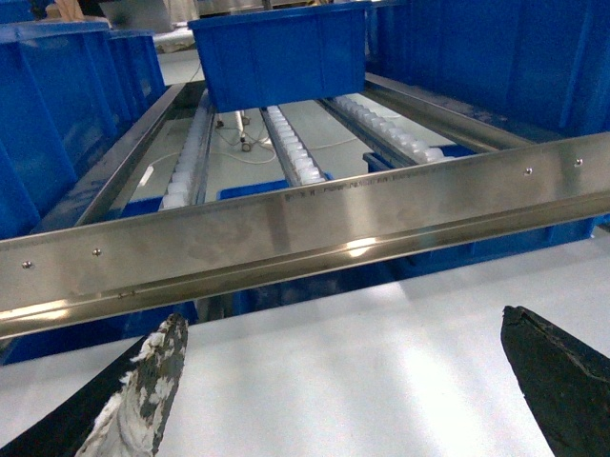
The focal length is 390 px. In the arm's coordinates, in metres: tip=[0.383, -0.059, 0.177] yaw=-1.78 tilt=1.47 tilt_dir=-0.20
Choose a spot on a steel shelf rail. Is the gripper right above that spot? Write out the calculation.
Steel shelf rail: pixel (83, 273)
Going straight down, the gripper lands: below the picture
Error right in the picture ≈ -0.214 m
Error up in the picture ≈ 0.179 m
Picture right, in the arm's axes = (cos(yaw), sin(yaw)) = (cos(-1.78), sin(-1.78)) = (-0.208, -0.978)
Picture up, in the arm's axes = (-sin(yaw), cos(yaw)) = (0.978, -0.208)
Move = error right · picture right + error up · picture up = -0.214 · (-0.208, -0.978) + 0.179 · (0.978, -0.208) = (0.220, 0.172) m
Goal = tip + move = (0.383, -0.059) + (0.220, 0.172) = (0.603, 0.113) m
Length of the move = √(0.220² + 0.172²) = 0.279 m
Lined up (within 0.02 m)? 0.279 ≥ 0.02, so no
